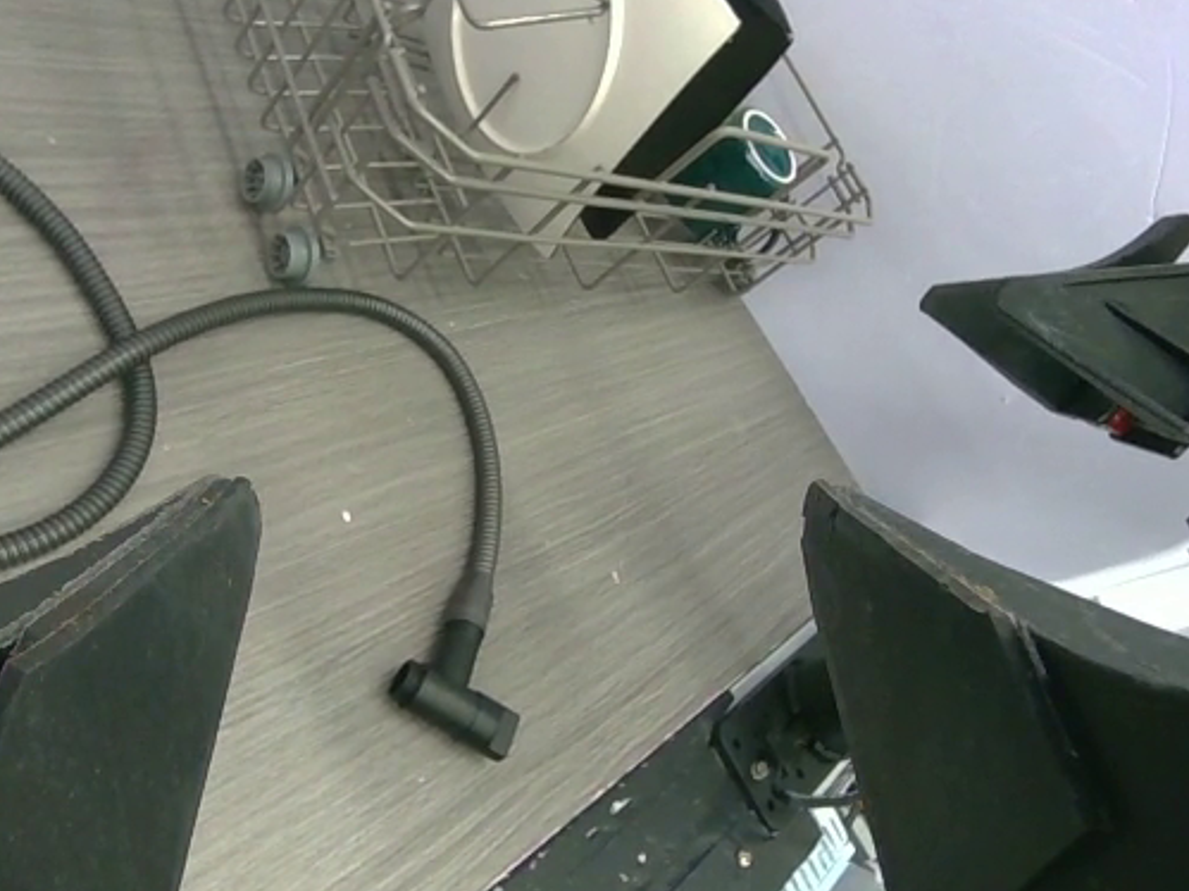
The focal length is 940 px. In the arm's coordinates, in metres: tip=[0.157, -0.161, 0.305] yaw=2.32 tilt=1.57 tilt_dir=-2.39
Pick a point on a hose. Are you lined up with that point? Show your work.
Hose: pixel (125, 360)
Spot straight below the gripper: (43, 862)
Offset right in the image ≈ -0.036 m, after correcting for the viewing angle (in raw pixels, the point is right of the landing spot)
Offset up in the image ≈ 0.202 m
Image right, in the arm's axes = (cos(yaw), sin(yaw)) = (cos(2.32), sin(2.32)) = (-0.681, 0.732)
Image up, in the arm's axes = (-sin(yaw), cos(yaw)) = (-0.732, -0.681)
Move = offset right × image right + offset up × image up = -0.036 × (-0.681, 0.732) + 0.202 × (-0.732, -0.681) = (-0.123, -0.164) m
Target = tip + move = (0.157, -0.161) + (-0.123, -0.164) = (0.034, -0.325) m
Distance to move = √((-0.123)² + (-0.164)²) = 0.205 m
Lined up (within 0.02 m)? 0.205 ≥ 0.02, so no
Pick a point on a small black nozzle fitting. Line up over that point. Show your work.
Small black nozzle fitting: pixel (437, 689)
Spot straight below the gripper: (43, 862)
Offset right in the image ≈ 0.142 m
Offset up in the image ≈ 0.091 m
Image right, in the arm's axes = (cos(yaw), sin(yaw)) = (cos(2.32), sin(2.32)) = (-0.681, 0.732)
Image up, in the arm's axes = (-sin(yaw), cos(yaw)) = (-0.732, -0.681)
Move = offset right × image right + offset up × image up = 0.142 × (-0.681, 0.732) + 0.091 × (-0.732, -0.681) = (-0.163, 0.042) m
Target = tip + move = (0.157, -0.161) + (-0.163, 0.042) = (-0.006, -0.119) m
Distance to move = √((-0.163)² + 0.042²) = 0.168 m
Already lined up (within 0.02 m)? 0.168 ≥ 0.02, so no
